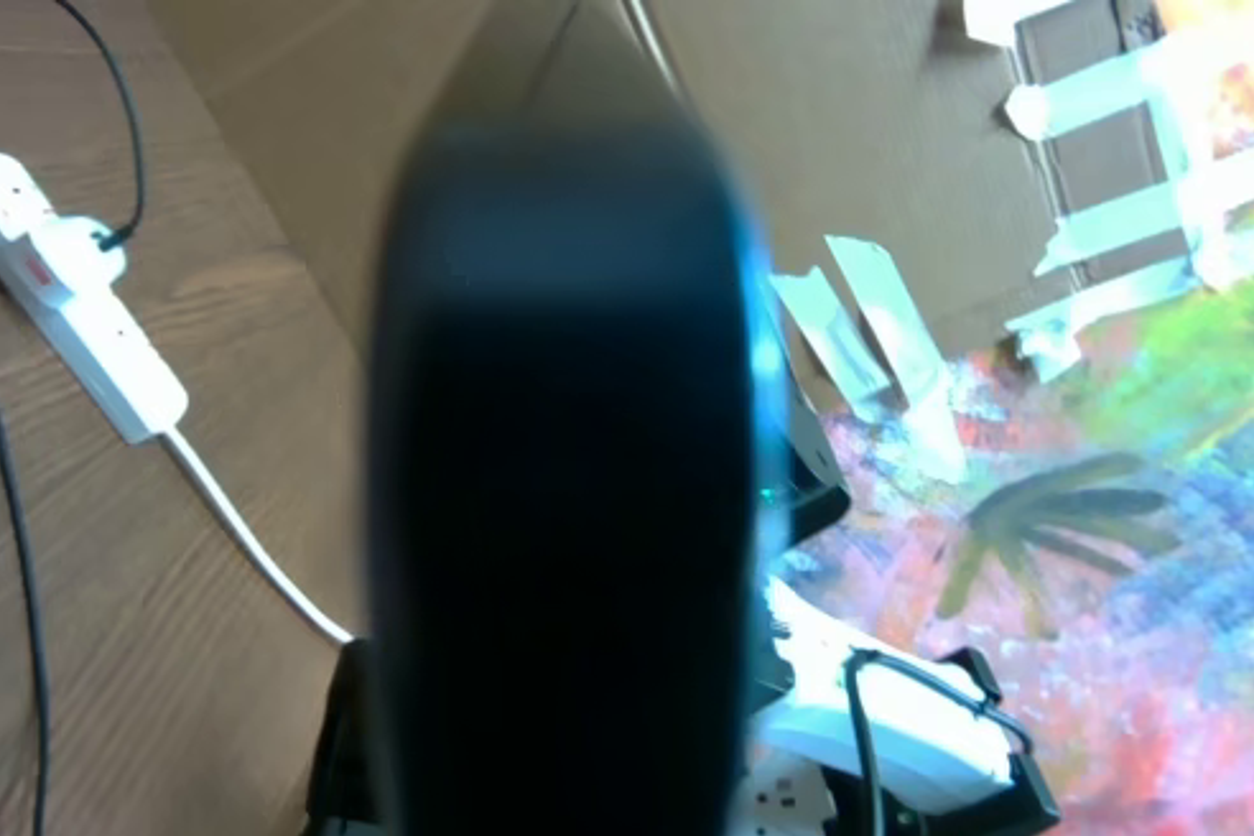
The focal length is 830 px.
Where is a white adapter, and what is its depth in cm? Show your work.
Pixel: (59, 271)
Edges: (33, 318), (119, 250)
Size in the image = √((119 − 33)² + (318 − 250)²) = 110 px
Actual size ≈ 7.0 cm
Distance from the camera = focal length × actual size ÷ size in the image = 830 × 7.0 ÷ 110 = 52.8 cm
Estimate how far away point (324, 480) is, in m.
0.802
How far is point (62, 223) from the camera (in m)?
0.528
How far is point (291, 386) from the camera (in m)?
0.810
